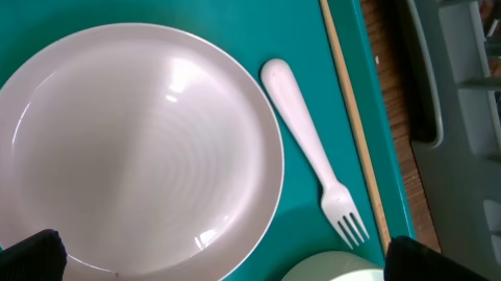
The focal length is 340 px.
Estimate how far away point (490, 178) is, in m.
0.21
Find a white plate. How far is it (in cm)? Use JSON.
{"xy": [131, 144], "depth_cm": 22.3}
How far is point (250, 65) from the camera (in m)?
0.23
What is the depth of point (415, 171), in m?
0.28
